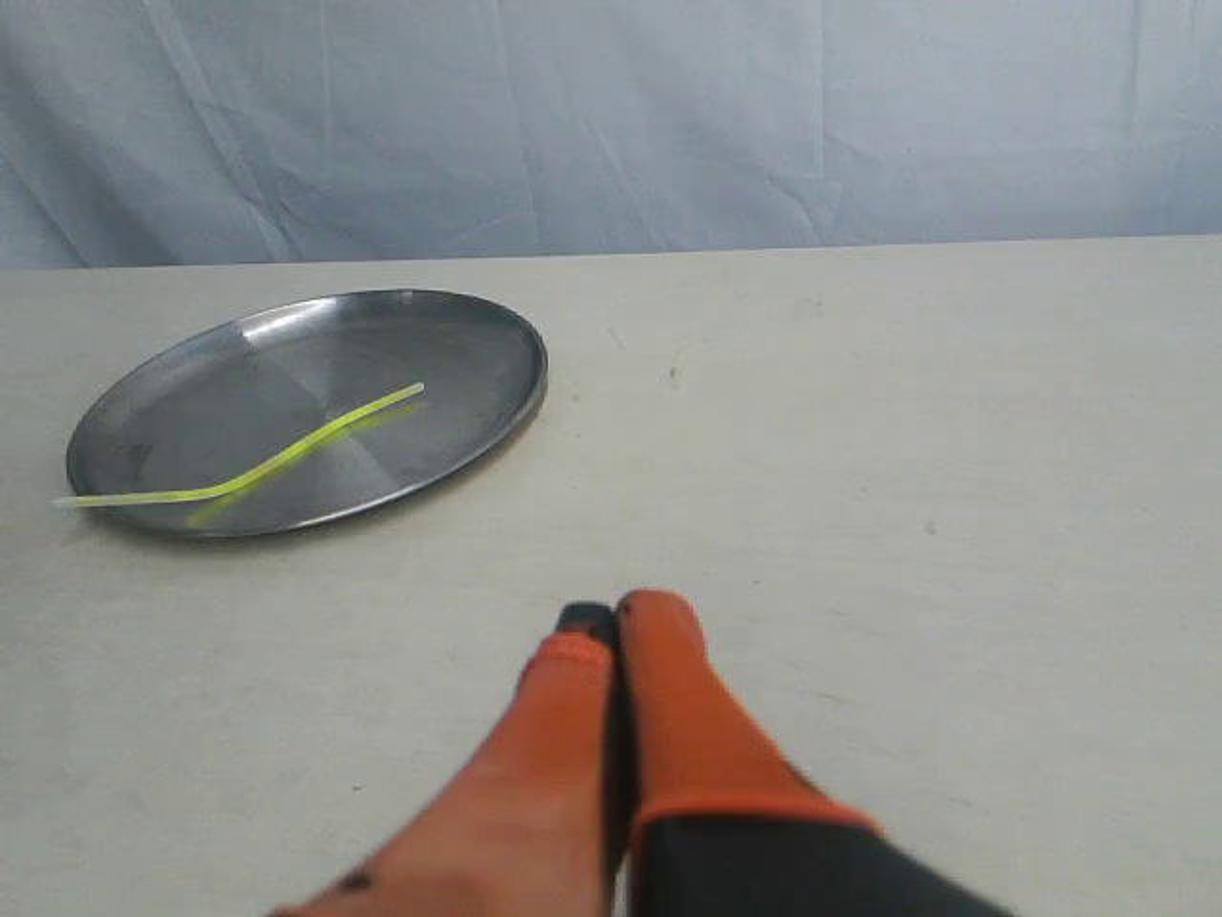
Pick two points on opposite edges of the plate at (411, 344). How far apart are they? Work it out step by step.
True size: about 26.3 cm
Edge pixels: (65, 475), (547, 354)
Size in the image = sqrt((547 - 65)^2 + (475 - 354)^2) = 497 px
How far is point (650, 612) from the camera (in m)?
0.113
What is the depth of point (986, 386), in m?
0.513
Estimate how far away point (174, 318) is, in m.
0.689
